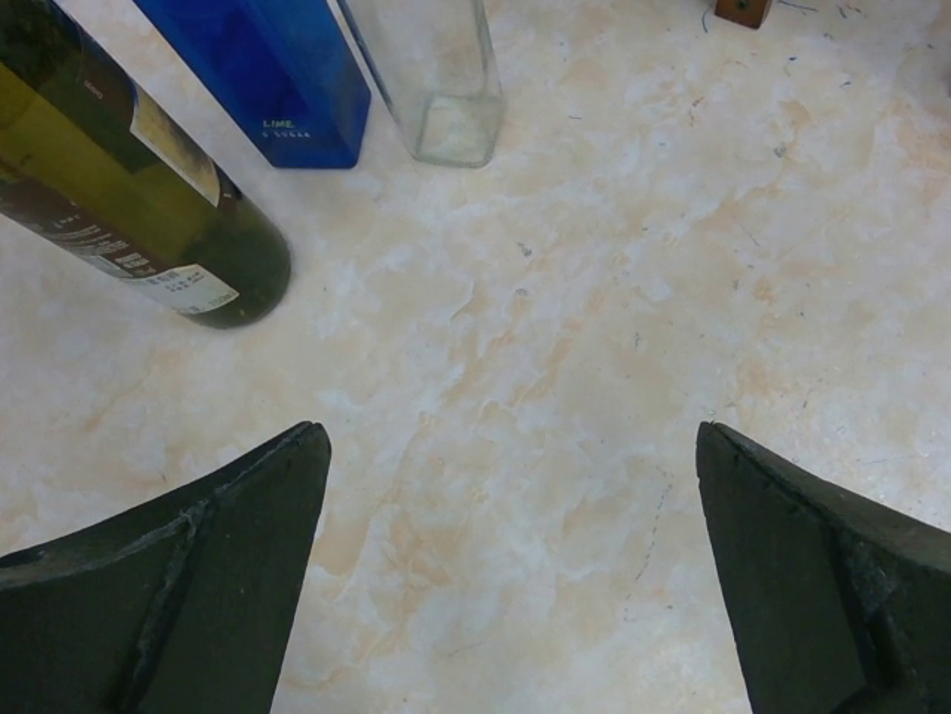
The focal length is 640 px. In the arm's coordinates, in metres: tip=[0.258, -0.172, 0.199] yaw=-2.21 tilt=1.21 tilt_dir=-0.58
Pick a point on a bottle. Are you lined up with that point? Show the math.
Bottle: pixel (6, 104)
Spot straight below the gripper: (572, 517)
Gap right in the picture ≈ -0.168 m
Gap up in the picture ≈ 0.117 m
Picture right, in the arm's axes = (cos(yaw), sin(yaw)) = (cos(-2.21), sin(-2.21)) = (-0.597, -0.803)
Picture up, in the arm's axes = (-sin(yaw), cos(yaw)) = (0.803, -0.597)
Move = gap right * picture right + gap up * picture up = -0.168 * (-0.597, -0.803) + 0.117 * (0.803, -0.597) = (0.194, 0.065) m
Goal = tip + move = (0.258, -0.172) + (0.194, 0.065) = (0.452, -0.107) m
Length of the move = sqrt(0.194^2 + 0.065^2) = 0.205 m
Lined up (within 0.02 m)? 0.205 >= 0.02, so no
